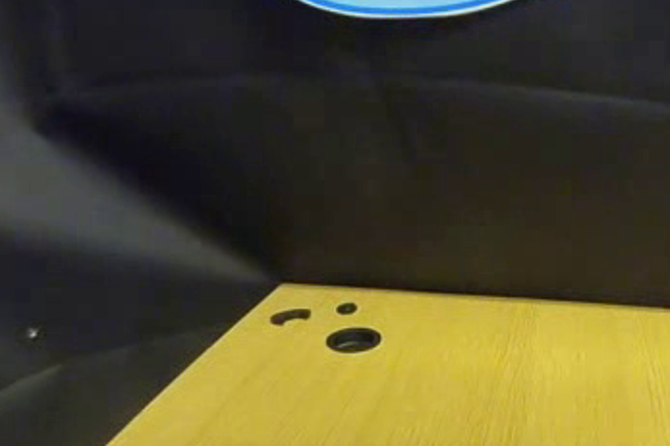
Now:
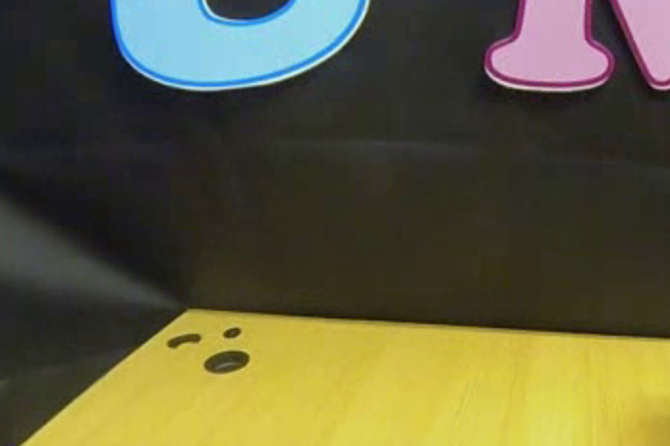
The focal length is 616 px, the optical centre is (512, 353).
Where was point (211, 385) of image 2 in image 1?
[341, 364]
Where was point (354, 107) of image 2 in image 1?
[538, 54]
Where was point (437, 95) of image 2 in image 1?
[634, 49]
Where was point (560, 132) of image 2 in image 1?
out of view
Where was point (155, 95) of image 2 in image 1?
[297, 26]
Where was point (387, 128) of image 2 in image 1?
[578, 79]
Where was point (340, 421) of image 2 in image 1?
[532, 405]
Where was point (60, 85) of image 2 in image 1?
[162, 7]
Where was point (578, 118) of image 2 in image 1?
out of view
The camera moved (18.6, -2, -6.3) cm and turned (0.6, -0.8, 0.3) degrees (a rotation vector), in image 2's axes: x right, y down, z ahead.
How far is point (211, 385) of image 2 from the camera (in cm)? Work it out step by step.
In image 1: (341, 364)
Lens distortion: too large to triangulate
Estimated depth ≈ 61.2 cm
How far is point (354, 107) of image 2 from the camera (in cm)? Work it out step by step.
In image 1: (538, 54)
Lens distortion: too large to triangulate
Estimated depth ≈ 54.2 cm
